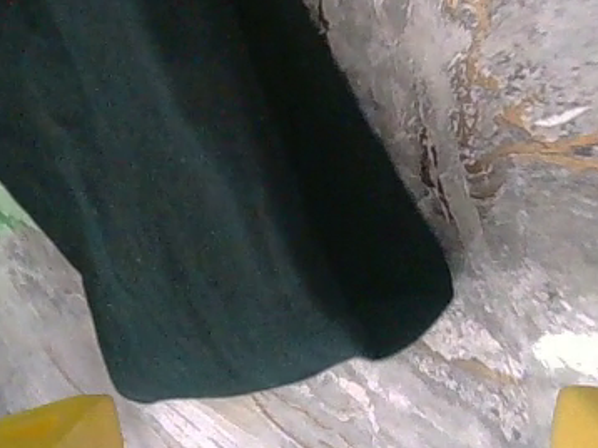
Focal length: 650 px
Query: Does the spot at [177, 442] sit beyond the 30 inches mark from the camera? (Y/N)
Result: N
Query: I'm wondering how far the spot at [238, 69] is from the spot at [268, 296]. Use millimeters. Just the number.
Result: 51
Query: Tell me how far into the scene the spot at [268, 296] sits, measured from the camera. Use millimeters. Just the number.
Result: 150
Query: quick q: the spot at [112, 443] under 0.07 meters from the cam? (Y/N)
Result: N
